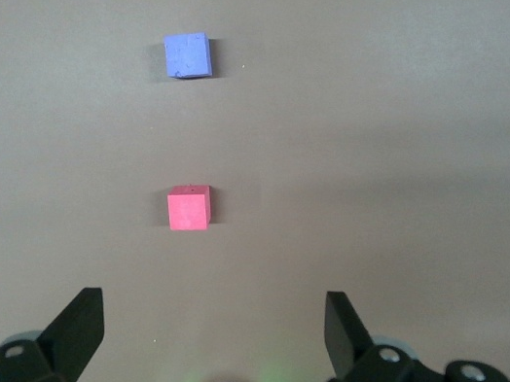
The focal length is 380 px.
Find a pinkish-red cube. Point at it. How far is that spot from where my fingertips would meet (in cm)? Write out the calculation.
Where the fingertips would meet: pixel (214, 312), depth ~ 16.4 cm
Pinkish-red cube: pixel (189, 208), depth ~ 60.2 cm
Ahead = object depth - fingertip depth = 60.2 - 16.4 = 43.8 cm
Right of the fingertips ~ -6.8 cm
Down from the fingertips ~ -0.2 cm
Distance = sqrt(ahead**2 + right**2 + down**2) = sqrt(43.8**2 + (-6.8)**2 + (-0.2)**2) = 44.3 cm
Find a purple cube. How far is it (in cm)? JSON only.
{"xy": [188, 55], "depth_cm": 55.4}
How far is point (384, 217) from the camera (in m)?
0.653
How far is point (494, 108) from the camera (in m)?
0.612
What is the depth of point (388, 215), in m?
0.652
